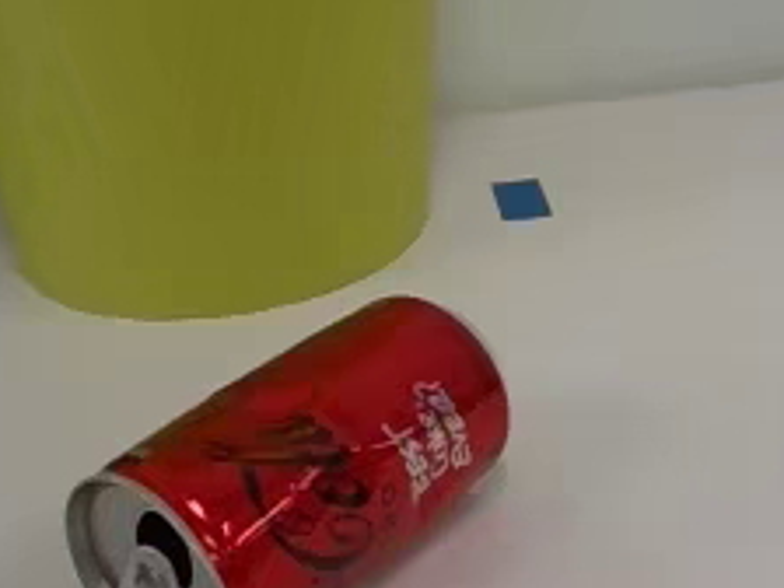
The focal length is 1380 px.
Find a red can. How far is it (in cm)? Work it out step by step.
Location: (232, 526)
Opposite edges: (228, 389), (361, 578)
Apparent span = sqrt((361 - 228)**2 + (578 - 389)**2) = 231 px
True span ~ 5.2 cm
Depth = focal length * true span / apparent span = 1380 * 5.2 / 231 = 31.1 cm
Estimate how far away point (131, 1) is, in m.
0.40
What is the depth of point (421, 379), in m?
0.33
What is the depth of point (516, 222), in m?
0.51
